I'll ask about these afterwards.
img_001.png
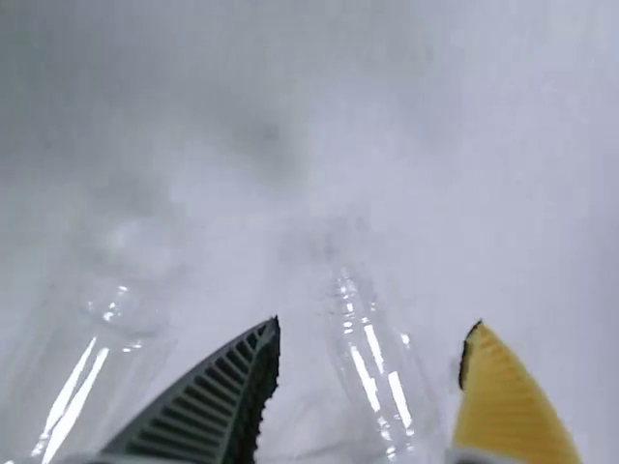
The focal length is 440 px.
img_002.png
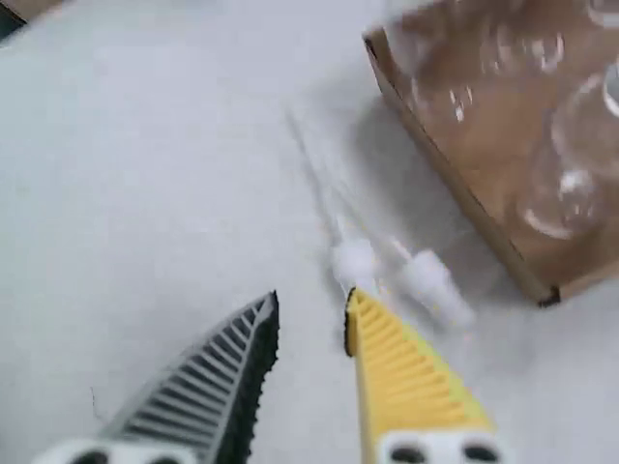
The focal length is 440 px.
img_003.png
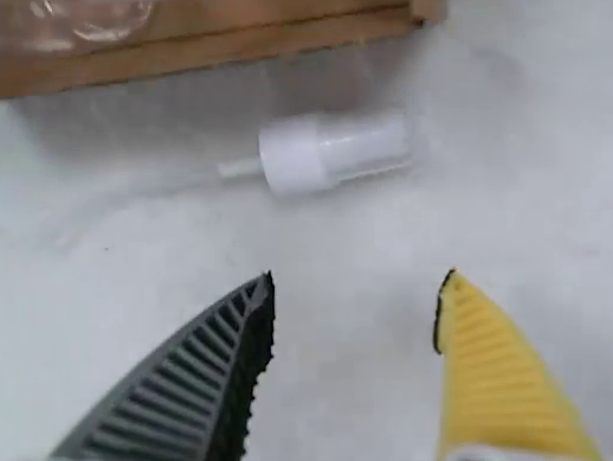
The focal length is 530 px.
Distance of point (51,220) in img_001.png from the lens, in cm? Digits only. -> 14.4
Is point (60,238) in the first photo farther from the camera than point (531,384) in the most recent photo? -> yes
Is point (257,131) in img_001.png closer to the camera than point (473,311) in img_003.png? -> no
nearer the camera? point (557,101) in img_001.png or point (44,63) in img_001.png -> point (44,63) in img_001.png
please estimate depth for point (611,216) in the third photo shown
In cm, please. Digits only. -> 15.2
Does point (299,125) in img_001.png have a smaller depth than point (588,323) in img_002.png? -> yes
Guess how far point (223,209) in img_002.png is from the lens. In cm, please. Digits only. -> 26.1
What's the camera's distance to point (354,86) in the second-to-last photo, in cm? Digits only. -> 25.5
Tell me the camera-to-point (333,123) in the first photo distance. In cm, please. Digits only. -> 15.5
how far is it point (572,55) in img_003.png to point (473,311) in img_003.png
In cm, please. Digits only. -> 7.8
